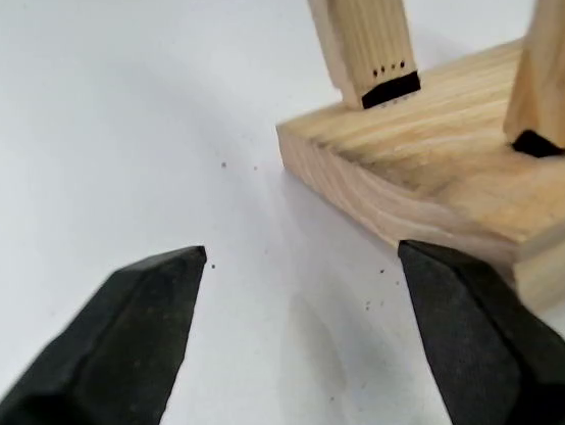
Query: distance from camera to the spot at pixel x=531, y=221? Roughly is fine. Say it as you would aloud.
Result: three inches
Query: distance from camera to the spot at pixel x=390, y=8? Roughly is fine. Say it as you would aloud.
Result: five inches
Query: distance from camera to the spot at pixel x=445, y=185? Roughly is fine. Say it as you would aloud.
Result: four inches
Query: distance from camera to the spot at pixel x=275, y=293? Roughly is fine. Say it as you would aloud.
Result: six inches
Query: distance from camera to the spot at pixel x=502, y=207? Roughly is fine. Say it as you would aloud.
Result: three inches
